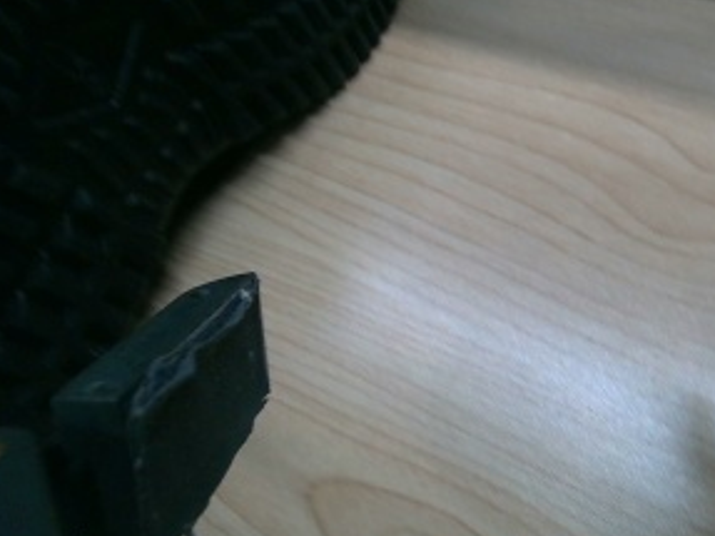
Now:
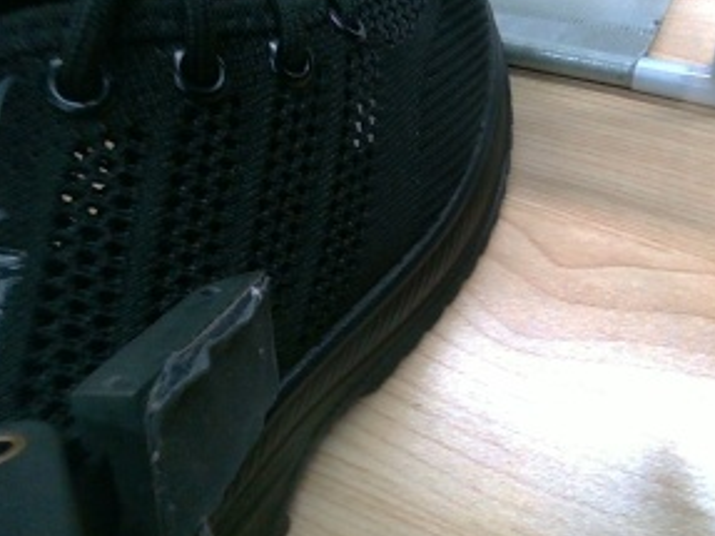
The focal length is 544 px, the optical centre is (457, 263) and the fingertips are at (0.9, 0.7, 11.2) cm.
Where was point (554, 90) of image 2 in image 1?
[693, 3]
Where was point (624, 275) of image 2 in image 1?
out of view
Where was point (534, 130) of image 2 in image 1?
[671, 40]
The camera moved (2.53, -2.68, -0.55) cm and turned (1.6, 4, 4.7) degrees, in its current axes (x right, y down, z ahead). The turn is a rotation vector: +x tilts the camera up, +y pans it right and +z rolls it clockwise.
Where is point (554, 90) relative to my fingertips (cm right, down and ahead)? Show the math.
Match in image 1: (693, 3)
Lens distortion: small
With the camera's turn undone = (693, 3) rotated by (-1.6, -4, -4.7) degrees = (626, 12)
Disparity in y = 12 - 90 = -78 px
Pixels from centre = 12 - 263 = -251 px
Depth = (focal length * move down - pixels from centre * move ahead) / disparity = (544 * (-2.68) - (-251) * (-0.55)) / (-78) = (-1457.92 - 138.05) / (-78) = -1595.97 / (-78) = 20.5 cm
Right of the camera = (x - centre x) * depth / focal length = (554 - 457) * 20.5 / 544 = 3.7 cm
Down from the camera = (y - centre y) * depth / focal length = (90 - 263) * 20.5 / 544 = -6.5 cm
From the fingertips = (right, down, depth) - fingertips = (3.7, -6.5, 20.5) - (0.9, 0.7, 11.2) = (2.8, -7.2, 9.3) cm
Between the fingers? no
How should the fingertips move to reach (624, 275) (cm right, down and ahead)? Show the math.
Match in image 1: out of view, so can't triangulate
Estimated depth: about 15.4 cm
Right of the camera = (x - centre x) * depth / focal length = (624 - 457) * 15.4 / 544 = 4.7 cm
Down from the camera = (y - centre y) * depth / focal length = (275 - 263) * 15.4 / 544 = 0.3 cm
From the fingertips = (right, down, depth) - fingertips = (4.7, 0.3, 15.4) - (0.9, 0.7, 11.2) = (3.8, -0.4, 4.2) cm
Between the fingers? no
